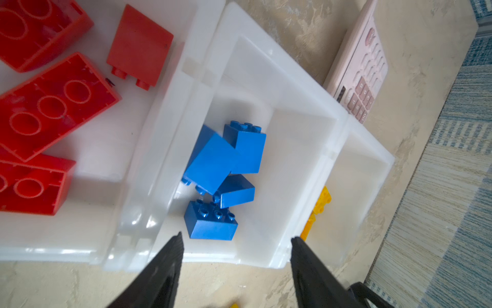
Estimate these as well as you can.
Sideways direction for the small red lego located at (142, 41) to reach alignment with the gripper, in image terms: right.
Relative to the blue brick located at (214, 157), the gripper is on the right.
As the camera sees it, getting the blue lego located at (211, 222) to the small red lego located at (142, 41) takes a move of 4 centimetres to the left, 14 centimetres up and 5 centimetres back.
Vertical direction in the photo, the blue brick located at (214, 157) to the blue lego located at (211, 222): down.
